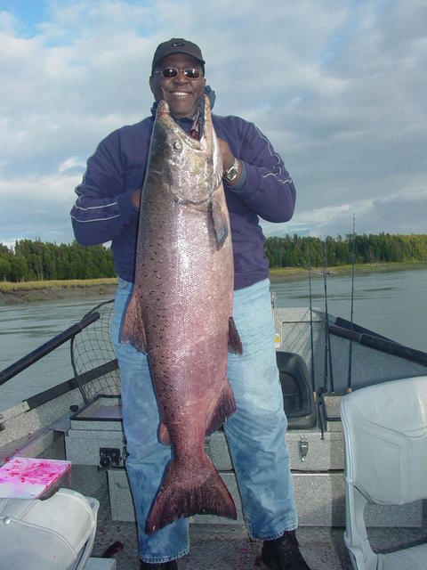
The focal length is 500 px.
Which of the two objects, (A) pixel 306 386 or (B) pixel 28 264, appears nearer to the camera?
(A) pixel 306 386

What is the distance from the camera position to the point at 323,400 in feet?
11.7

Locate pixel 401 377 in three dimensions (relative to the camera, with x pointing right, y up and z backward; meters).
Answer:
(1.93, -0.94, -5.07)

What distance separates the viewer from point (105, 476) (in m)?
4.21

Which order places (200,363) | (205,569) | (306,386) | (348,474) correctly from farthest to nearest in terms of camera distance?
(306,386) > (205,569) > (200,363) > (348,474)

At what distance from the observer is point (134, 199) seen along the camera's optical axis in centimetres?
248

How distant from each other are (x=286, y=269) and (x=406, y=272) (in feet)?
61.9

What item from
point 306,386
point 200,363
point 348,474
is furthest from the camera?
point 306,386

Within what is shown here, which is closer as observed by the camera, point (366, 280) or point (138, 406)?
point (138, 406)

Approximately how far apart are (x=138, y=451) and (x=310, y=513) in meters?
1.29

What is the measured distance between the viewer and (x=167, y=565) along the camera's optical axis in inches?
108

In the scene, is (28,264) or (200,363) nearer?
(200,363)

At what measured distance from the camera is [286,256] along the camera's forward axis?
8719mm

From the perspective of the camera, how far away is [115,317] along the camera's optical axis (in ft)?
9.16

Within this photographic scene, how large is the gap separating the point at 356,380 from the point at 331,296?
22.6 metres

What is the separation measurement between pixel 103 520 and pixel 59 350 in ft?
36.6

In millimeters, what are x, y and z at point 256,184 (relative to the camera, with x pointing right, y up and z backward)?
(215, 498, -2469)

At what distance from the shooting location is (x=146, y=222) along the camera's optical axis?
2.41 meters

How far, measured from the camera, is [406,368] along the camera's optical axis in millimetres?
5180

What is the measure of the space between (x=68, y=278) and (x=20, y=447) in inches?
1774

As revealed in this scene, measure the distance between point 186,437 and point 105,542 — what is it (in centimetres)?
137

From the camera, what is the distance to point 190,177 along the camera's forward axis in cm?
234

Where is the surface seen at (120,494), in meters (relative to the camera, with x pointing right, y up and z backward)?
(-0.64, -1.44, -3.41)
